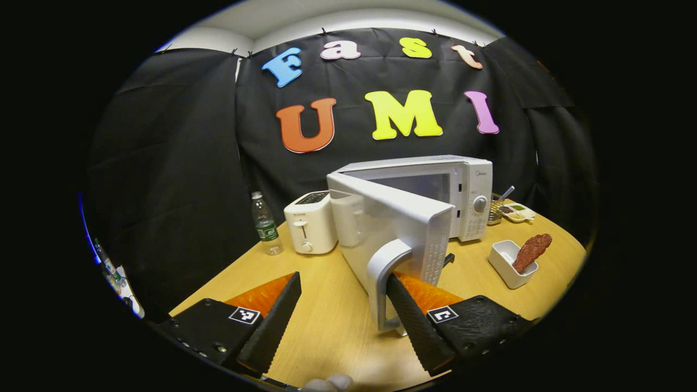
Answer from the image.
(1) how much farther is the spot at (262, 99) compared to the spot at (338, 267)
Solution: 307mm
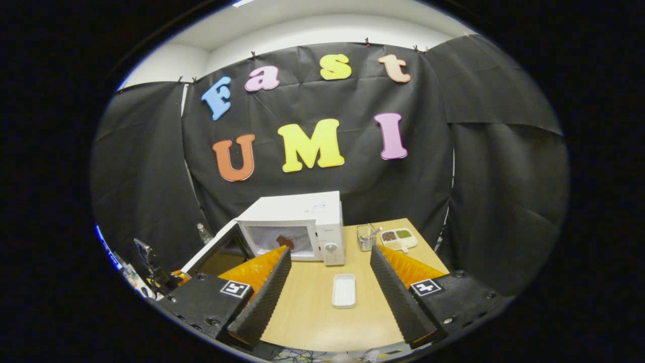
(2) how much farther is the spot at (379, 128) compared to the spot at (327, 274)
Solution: 304mm
